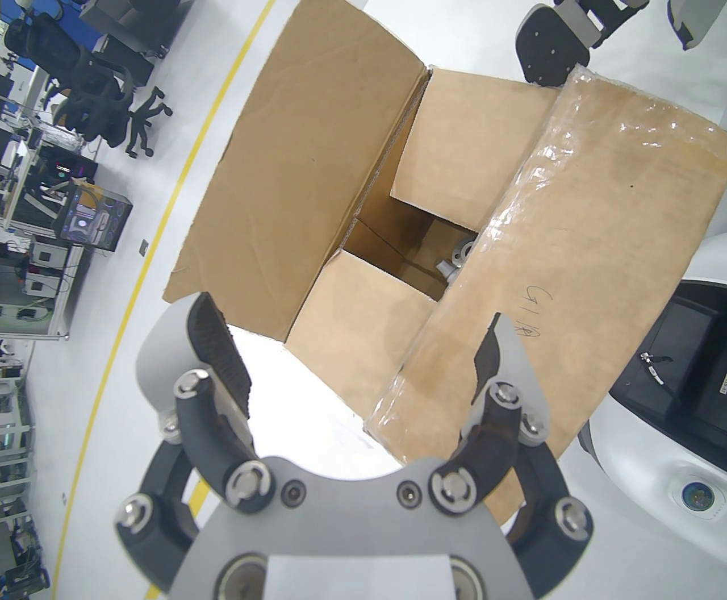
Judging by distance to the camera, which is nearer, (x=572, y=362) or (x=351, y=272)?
(x=572, y=362)

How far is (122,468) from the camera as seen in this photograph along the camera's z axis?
6.153 ft

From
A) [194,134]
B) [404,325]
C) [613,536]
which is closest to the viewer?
[404,325]

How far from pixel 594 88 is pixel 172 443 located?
0.304 m

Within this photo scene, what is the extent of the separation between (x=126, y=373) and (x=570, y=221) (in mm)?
2681

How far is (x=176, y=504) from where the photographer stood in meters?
0.069

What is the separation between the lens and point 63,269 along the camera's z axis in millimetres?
2436

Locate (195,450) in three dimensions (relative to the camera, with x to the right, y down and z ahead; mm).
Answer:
(-40, 37, 66)

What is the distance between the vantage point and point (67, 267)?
2446mm

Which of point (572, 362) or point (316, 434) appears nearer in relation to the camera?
point (572, 362)

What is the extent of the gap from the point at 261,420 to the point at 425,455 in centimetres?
38.6

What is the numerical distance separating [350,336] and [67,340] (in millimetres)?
3934

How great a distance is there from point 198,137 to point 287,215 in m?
2.288

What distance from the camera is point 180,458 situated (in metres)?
0.075

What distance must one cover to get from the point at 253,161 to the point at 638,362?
751 millimetres

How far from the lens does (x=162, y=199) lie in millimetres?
2065

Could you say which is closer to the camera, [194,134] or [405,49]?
[405,49]

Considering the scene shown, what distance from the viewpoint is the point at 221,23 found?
2.041 metres

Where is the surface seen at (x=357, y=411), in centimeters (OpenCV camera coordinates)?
(0.4, 9.4, 23.5)

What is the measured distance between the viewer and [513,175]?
0.649ft

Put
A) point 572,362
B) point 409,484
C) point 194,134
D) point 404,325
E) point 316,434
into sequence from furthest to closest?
point 194,134 → point 316,434 → point 404,325 → point 572,362 → point 409,484

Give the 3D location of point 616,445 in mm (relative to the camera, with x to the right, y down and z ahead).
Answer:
(513, 275, 485)

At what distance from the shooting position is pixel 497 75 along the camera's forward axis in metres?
0.372
